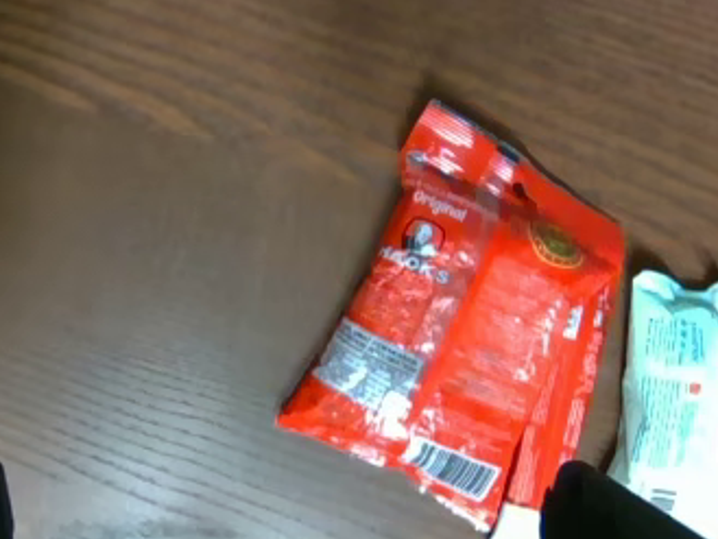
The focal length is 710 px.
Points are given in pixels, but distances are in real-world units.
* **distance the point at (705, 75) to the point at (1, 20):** 0.345 m.
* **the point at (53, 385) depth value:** 0.333 m.
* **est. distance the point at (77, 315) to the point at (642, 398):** 0.267 m.
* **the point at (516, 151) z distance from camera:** 0.340 m.
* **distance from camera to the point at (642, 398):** 0.339 m.
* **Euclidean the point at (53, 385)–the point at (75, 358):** 0.017 m.
